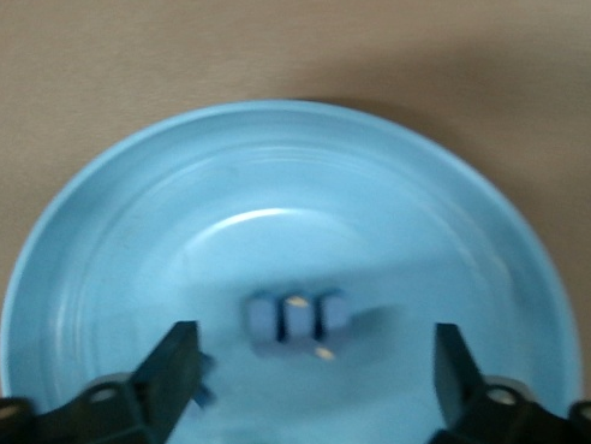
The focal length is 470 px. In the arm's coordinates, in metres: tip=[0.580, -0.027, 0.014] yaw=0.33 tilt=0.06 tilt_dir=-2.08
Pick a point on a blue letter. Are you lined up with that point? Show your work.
Blue letter: at (297, 320)
Spot straight below the gripper: (317, 346)
Offset right in the image ≈ -0.008 m
Offset up in the image ≈ 0.009 m
Image right, in the arm's axes = (cos(yaw), sin(yaw)) = (cos(0.33), sin(0.33)) = (0.946, 0.324)
Image up, in the arm's axes = (-sin(yaw), cos(yaw)) = (-0.324, 0.946)
Move = offset right × image right + offset up × image up = -0.008 × (0.946, 0.324) + 0.009 × (-0.324, 0.946) = (-0.010, 0.006) m
Goal = tip + move = (0.580, -0.027) + (-0.010, 0.006) = (0.570, -0.021) m
Length of the move = √((-0.010)² + 0.006²) = 0.012 m
Lined up (within 0.02 m)? 0.012 < 0.02, so yes
